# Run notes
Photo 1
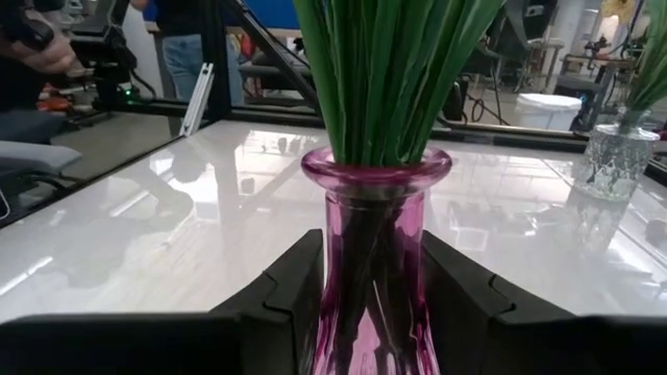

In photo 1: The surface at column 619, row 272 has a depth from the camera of 29.2cm.
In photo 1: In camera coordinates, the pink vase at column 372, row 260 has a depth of 8.3cm.
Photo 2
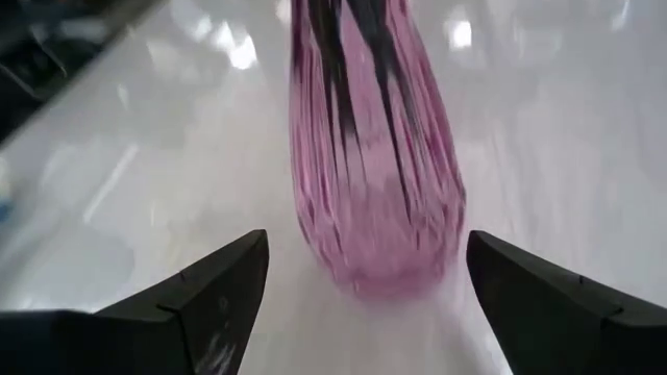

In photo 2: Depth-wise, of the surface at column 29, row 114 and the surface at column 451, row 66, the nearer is the surface at column 451, row 66.
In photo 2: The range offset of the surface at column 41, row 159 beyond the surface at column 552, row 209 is 12.8cm.
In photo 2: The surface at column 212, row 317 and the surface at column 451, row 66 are 24.7cm apart.
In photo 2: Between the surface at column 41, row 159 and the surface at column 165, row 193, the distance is 15.5cm.
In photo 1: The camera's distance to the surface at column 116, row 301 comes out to 24.0cm.
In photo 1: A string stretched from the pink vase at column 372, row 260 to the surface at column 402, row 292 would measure 1.2cm.
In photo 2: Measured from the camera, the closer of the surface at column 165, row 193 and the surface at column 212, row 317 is the surface at column 212, row 317.
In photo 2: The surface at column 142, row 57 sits 39.6cm from the camera.
